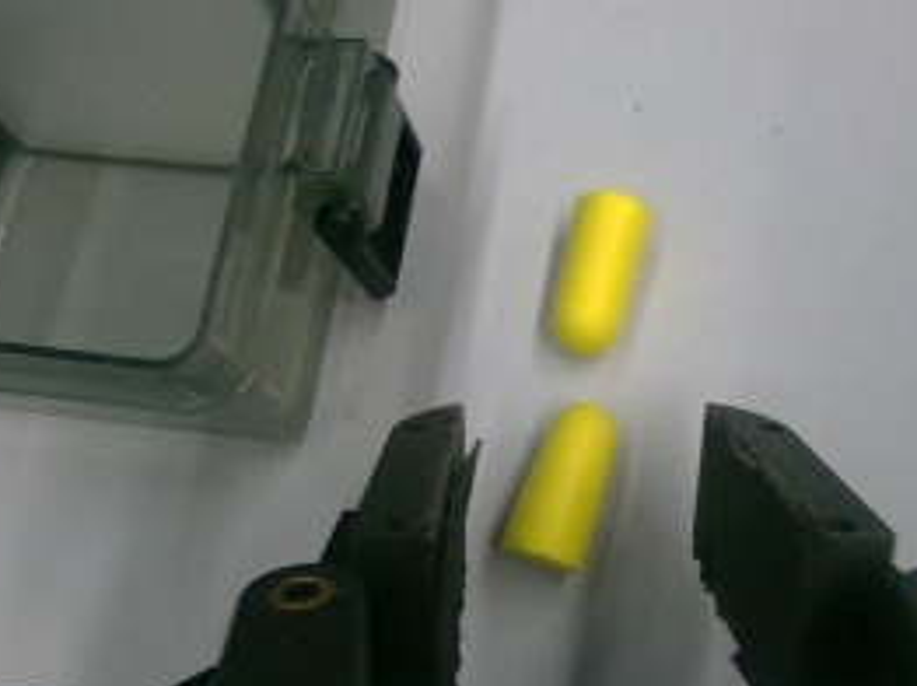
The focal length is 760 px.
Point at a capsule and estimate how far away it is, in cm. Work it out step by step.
Location: (614, 218)
Edges: (577, 355), (619, 189)
Span in the image = √((619 − 577)² + (355 − 189)²) = 171 px
Real span ≈ 2.7 cm
Distance from the camera = focal length × real span ÷ span in the image = 760 × 2.7 ÷ 171 = 12.0 cm
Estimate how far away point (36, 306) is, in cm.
12.8
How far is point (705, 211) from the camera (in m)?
0.13
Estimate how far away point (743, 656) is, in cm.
8.2
